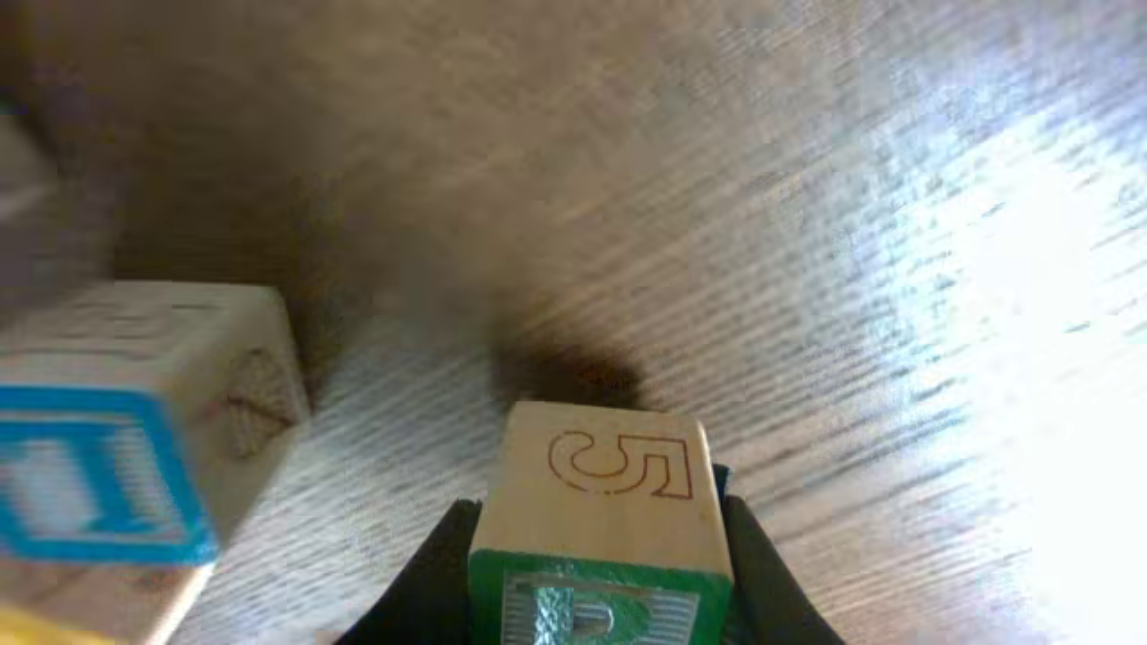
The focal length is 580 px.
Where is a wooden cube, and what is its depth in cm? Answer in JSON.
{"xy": [599, 552], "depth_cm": 6.8}
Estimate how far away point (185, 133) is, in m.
0.084
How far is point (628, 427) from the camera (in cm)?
8.9
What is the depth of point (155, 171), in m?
0.086
